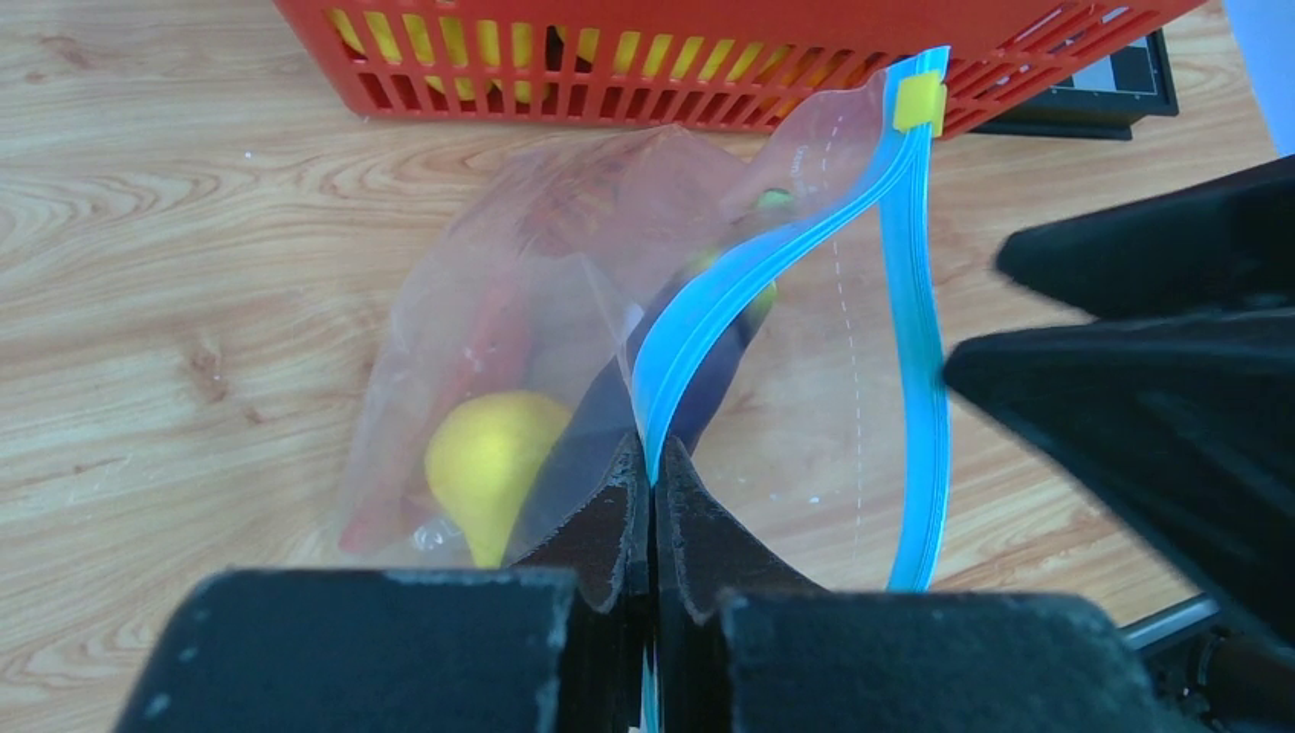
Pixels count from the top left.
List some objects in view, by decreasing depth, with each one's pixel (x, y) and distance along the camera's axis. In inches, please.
- red plastic basket: [715, 64]; 12.7 in
- yellow pear: [521, 34]; 11.2 in

